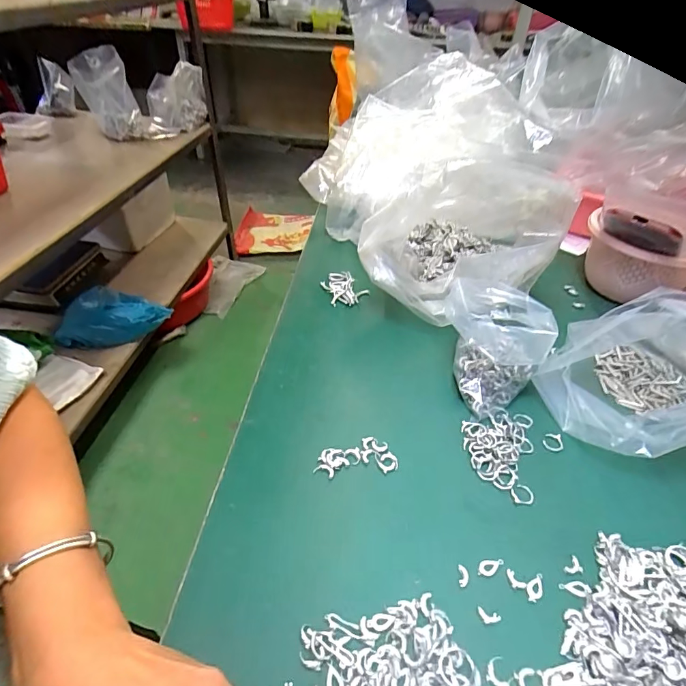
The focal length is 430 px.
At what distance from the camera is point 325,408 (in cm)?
40.5

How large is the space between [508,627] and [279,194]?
230.8 centimetres

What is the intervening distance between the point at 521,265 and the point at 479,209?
181mm

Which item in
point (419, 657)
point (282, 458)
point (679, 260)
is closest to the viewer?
point (419, 657)

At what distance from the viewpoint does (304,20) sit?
1928mm

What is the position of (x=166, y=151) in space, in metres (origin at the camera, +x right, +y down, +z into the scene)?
(-0.520, -0.564, 1.258)

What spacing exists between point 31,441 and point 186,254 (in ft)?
4.775

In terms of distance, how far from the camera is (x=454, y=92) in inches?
25.79

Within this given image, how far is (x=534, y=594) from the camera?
29.0cm

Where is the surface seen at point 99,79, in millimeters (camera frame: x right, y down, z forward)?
(-754, -815, 1324)

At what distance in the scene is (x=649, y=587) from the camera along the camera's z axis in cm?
29.0

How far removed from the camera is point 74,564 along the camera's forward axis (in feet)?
0.797

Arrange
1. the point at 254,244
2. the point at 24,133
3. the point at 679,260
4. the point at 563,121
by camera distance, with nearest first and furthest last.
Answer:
the point at 679,260 < the point at 563,121 < the point at 24,133 < the point at 254,244

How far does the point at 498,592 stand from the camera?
28.9 centimetres

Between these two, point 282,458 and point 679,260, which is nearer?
point 282,458

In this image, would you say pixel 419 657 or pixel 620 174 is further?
pixel 620 174

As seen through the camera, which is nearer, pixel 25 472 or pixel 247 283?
pixel 25 472

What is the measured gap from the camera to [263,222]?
6.986 feet

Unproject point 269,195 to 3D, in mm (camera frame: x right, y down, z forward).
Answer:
(-395, -789, 2287)

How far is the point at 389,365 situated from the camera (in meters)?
0.451

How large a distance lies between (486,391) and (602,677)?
22.2 cm

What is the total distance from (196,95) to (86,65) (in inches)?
12.68

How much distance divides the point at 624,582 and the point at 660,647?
43 millimetres
